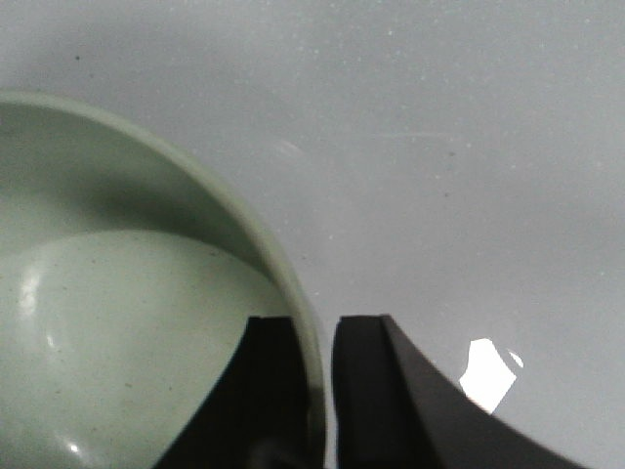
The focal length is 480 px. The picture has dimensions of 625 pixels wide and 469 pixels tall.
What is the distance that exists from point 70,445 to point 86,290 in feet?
0.146

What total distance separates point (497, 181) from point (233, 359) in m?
0.088

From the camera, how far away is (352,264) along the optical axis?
5.76 inches

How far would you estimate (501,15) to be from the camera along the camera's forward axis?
13.1 centimetres

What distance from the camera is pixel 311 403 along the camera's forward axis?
8.4cm

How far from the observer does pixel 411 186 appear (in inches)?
5.53

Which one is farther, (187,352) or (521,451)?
(187,352)

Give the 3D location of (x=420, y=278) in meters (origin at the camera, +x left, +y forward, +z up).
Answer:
(-0.033, 0.143, -0.017)

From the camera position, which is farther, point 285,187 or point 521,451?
point 285,187

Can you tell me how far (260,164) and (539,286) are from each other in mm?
88

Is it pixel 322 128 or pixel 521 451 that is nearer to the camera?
pixel 521 451

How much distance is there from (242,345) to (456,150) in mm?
81

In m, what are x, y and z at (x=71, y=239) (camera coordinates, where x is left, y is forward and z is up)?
(0.072, 0.146, -0.005)

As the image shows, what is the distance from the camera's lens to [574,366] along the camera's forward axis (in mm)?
139

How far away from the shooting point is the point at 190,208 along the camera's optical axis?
0.463ft

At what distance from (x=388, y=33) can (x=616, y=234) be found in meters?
0.083

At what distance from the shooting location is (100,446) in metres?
0.143

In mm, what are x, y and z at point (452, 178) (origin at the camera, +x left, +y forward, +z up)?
(-41, 138, 13)

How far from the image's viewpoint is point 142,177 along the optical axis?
136mm

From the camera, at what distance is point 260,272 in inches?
5.66

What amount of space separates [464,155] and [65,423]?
0.457 ft
